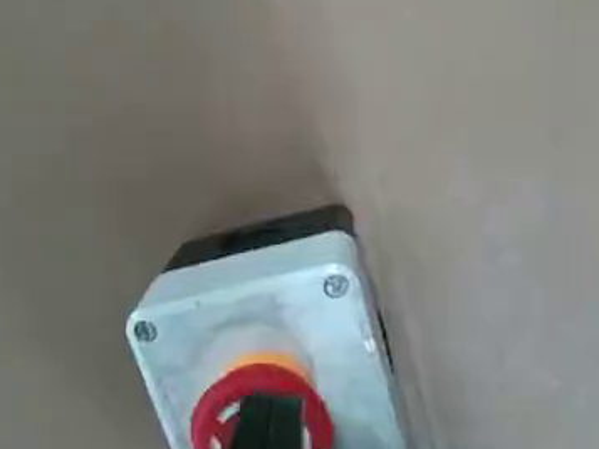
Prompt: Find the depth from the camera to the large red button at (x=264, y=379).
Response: approx. 7.0 in

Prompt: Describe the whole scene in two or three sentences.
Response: A pale grey box with a black base sits against a plain, blurry beige-grey surface. It has a screw in each of its two visible corners and a round red button with an orange-yellow collar. A dark gripper tip at the bottom edge covers part of the button.

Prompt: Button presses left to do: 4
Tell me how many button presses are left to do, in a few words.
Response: 4 presses

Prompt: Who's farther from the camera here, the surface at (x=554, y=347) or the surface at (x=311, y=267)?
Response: the surface at (x=554, y=347)

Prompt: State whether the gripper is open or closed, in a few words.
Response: It looks closed.

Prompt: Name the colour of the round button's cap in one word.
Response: Red

